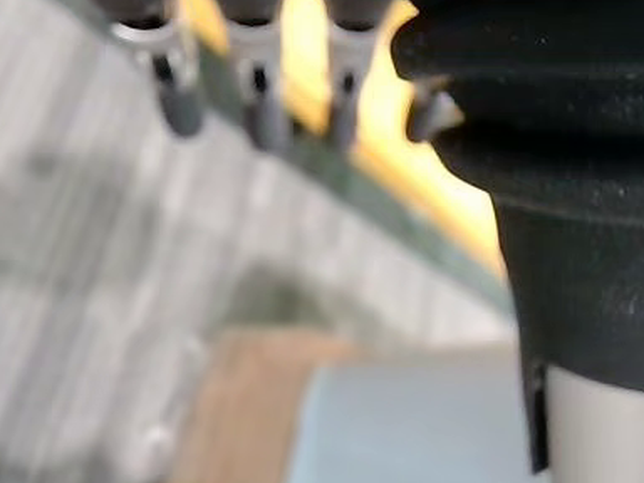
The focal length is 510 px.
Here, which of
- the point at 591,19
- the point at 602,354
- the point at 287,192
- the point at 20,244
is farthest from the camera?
the point at 287,192

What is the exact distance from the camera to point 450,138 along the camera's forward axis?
0.068m

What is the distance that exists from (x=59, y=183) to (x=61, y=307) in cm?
12.3

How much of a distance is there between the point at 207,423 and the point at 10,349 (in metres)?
0.204

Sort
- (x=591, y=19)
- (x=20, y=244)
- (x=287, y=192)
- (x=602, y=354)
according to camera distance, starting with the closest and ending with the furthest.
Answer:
(x=591, y=19) < (x=602, y=354) < (x=20, y=244) < (x=287, y=192)

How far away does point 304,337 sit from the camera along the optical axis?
1.712 ft

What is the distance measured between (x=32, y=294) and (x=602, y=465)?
0.489 m

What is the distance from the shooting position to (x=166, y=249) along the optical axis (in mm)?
564

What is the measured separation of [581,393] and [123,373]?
506 millimetres

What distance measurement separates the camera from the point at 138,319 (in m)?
0.529

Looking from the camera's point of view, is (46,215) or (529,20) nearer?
(529,20)

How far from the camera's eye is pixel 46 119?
0.488 m

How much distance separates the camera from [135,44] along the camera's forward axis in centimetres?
12.3

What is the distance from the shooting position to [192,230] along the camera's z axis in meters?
0.592

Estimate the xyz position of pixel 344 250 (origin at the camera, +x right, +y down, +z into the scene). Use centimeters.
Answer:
(3.6, 1.4, 79.0)

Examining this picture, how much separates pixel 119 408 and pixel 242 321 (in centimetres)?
17.8

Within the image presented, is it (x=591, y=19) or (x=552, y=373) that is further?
(x=552, y=373)

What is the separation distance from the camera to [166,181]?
0.575 m

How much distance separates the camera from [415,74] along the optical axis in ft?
0.210

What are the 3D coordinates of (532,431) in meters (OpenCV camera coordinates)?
(0.037, 0.034, 0.094)

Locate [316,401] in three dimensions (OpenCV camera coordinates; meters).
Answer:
(-0.005, 0.148, 0.468)

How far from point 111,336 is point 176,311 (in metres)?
0.080

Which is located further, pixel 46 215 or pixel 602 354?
pixel 46 215
